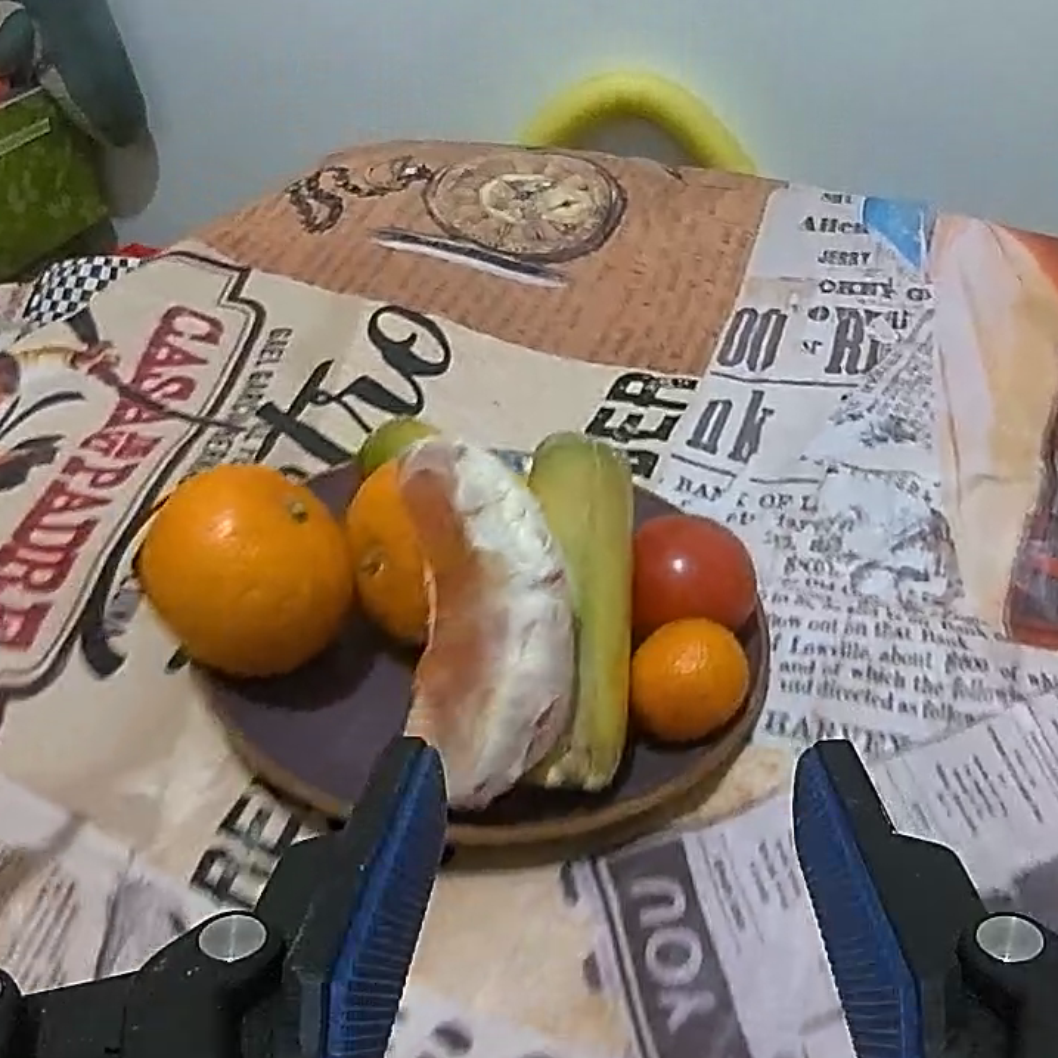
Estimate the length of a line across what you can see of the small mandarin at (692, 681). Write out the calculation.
Actual size ≈ 3.7 cm
Endpoints: (692, 617), (692, 742)
Size in the image = 742 − 617 = 125 px
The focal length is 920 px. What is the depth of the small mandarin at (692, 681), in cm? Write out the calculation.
Depth = focal length × actual size / size in the image = 920 × 3.7 / 125 = 27.2 cm
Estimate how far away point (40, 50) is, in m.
1.16
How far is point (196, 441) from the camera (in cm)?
39.5
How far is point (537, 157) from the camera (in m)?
0.60
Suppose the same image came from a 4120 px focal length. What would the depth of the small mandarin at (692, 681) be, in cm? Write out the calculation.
Depth = focal length × actual size / size in the image = 4120 × 3.7 / 125 = 122.0 cm
